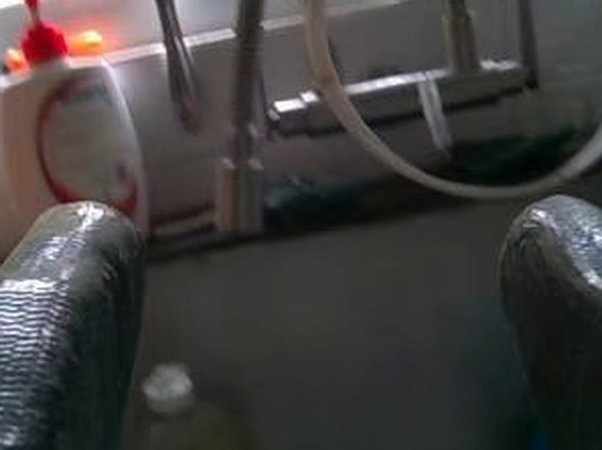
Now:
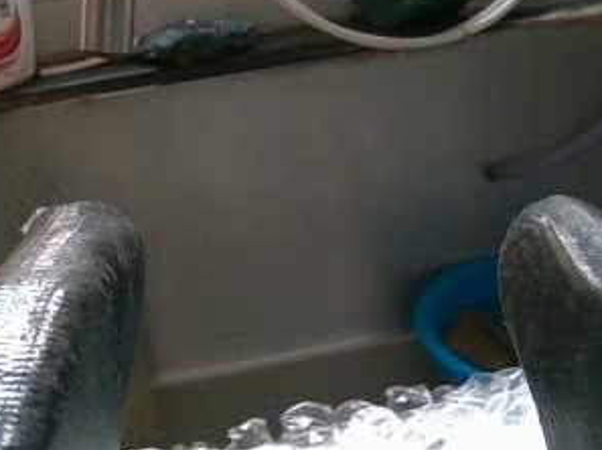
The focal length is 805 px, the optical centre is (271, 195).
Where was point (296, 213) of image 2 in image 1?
[405, 361]
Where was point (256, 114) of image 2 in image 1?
[362, 266]
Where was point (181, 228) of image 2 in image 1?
[292, 379]
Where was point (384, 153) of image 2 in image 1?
[488, 297]
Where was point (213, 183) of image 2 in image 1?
[323, 334]
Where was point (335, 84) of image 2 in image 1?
[437, 233]
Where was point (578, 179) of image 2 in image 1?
out of view
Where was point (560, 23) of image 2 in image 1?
out of view
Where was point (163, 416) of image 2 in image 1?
out of view
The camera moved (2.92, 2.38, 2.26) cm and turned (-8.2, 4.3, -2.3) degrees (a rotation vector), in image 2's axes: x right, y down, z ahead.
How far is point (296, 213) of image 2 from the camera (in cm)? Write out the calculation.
Same point in image 1: (405, 361)
Lens distortion: small
Corrected for the turn = (405, 361) rotated by (8.2, -4.3, 2.3) degrees = (337, 246)
Shift in x = 337 - 296 = 41 px
Pixels from centre = 337 - 271 = 66 px
Depth = (focal length · move right - pixels from centre · move ahead) / shift = (805 · 2.92 - 66 · 2.26) / 41 = (2350.6 - 149.16) / 41 = 2201.44 / 41 = 53.7 cm
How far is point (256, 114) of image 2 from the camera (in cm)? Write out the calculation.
Same point in image 1: (362, 266)
Lens distortion: small
Corrected for the turn = (362, 266) rotated by (8.2, -4.3, 2.3) degrees = (300, 153)
Shift in x = 300 - 256 = 44 px
Pixels from centre = 300 - 271 = 29 px
Depth = (focal length · move right - pixels from centre · move ahead) / shift = (805 · 2.92 - 29 · 2.26) / 44 = (2350.6 - 65.54) / 44 = 2285.06 / 44 = 51.9 cm
